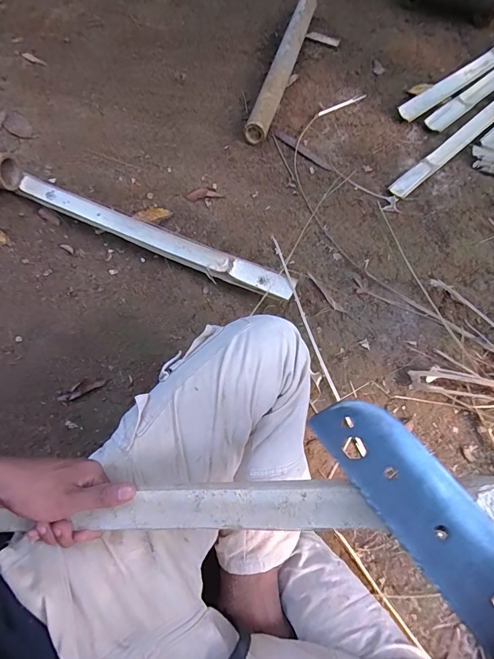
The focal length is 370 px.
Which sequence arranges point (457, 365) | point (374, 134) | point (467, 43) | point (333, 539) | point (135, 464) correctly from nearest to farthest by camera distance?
point (135, 464) → point (333, 539) → point (457, 365) → point (374, 134) → point (467, 43)

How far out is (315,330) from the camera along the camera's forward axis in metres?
0.747

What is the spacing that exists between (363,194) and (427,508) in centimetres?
77.8

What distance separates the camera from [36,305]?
790mm

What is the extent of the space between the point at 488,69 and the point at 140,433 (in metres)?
1.334

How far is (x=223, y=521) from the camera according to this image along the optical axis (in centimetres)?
33.6

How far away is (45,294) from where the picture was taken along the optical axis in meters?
0.804

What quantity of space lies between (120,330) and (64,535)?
1.456ft

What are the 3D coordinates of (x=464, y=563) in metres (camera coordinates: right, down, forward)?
(0.161, 0.172, 0.263)

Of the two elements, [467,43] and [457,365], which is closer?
[457,365]

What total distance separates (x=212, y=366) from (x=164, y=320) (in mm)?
337

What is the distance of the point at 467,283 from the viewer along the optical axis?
0.780 meters

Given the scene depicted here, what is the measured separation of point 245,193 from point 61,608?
828mm

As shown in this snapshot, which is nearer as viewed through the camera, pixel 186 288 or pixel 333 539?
pixel 333 539

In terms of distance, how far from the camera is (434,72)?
3.423ft

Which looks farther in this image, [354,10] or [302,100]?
[354,10]

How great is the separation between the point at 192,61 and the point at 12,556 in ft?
4.020

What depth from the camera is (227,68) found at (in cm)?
106.4

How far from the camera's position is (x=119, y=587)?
1.202ft

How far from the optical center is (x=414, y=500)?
0.287 m

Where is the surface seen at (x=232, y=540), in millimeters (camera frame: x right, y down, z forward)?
(-19, 274, 473)

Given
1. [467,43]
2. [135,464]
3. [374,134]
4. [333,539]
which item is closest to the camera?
[135,464]

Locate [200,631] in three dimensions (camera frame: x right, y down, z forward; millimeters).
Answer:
(-49, 320, 384)
